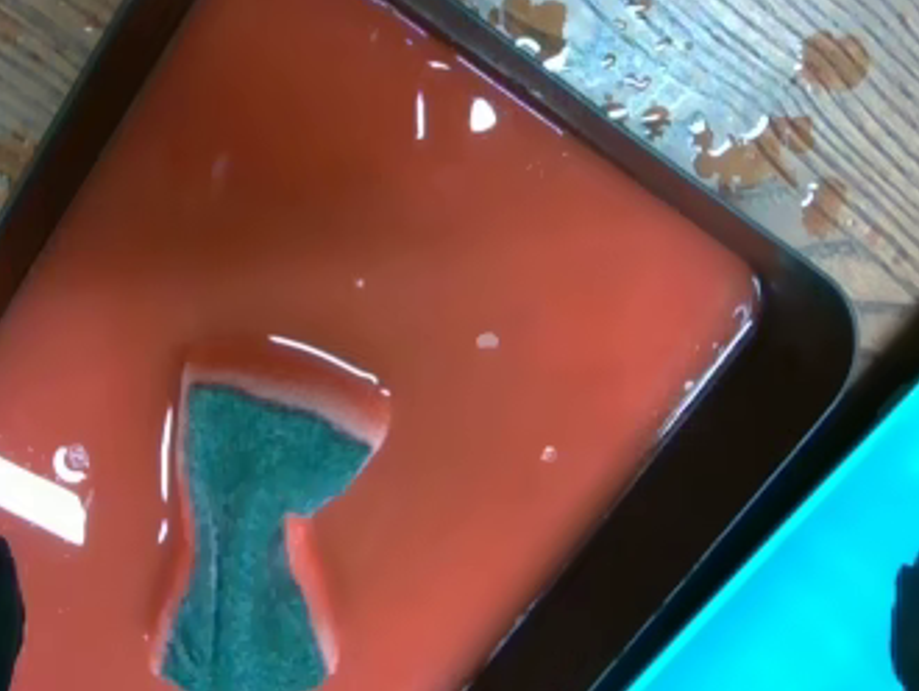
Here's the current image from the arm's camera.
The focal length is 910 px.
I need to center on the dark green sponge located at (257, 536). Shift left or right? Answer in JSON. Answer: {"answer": "left"}
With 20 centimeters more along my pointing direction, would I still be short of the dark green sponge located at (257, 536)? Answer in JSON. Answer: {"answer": false}
